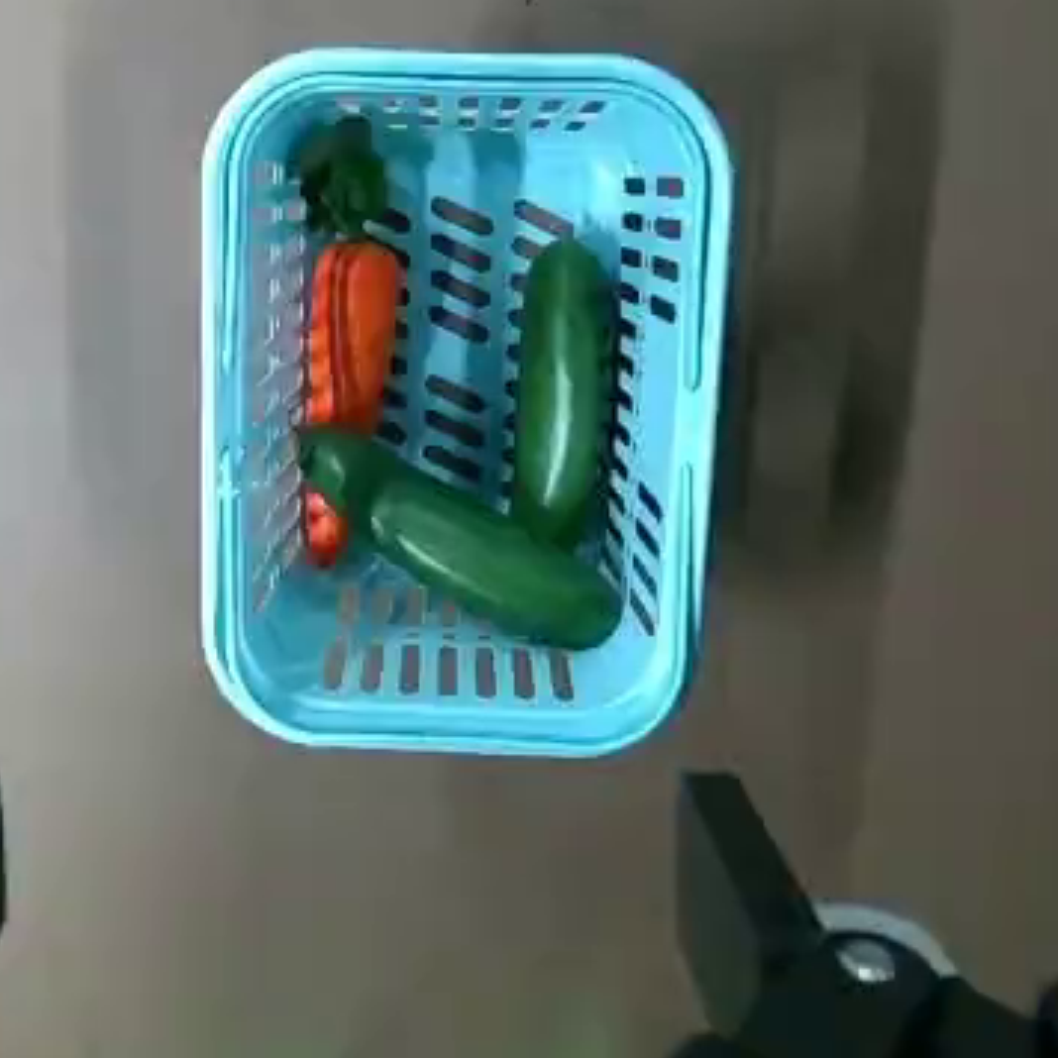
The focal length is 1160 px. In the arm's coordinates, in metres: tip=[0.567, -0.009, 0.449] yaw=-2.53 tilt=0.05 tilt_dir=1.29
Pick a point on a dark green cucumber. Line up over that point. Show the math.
Dark green cucumber: at (429, 530)
Where the gripper would land: (433, 357)
Error right in the picture ≈ 0.000 m
Error up in the picture ≈ -0.070 m
Picture right, in the arm's axes = (cos(yaw), sin(yaw)) = (cos(-2.53), sin(-2.53)) = (-0.819, -0.574)
Picture up, in the arm's axes = (-sin(yaw), cos(yaw)) = (0.574, -0.819)
Move = error right × picture right + error up × picture up = 0.000 × (-0.819, -0.574) + (-0.070) × (0.574, -0.819) = (-0.040, 0.057) m
Target = tip + move = (0.567, -0.009) + (-0.040, 0.057) = (0.527, 0.048) m
Length of the move = √((-0.040)² + 0.057²) = 0.070 m
Lined up before the move (within 0.02 m)? 0.070 ≥ 0.02, so no
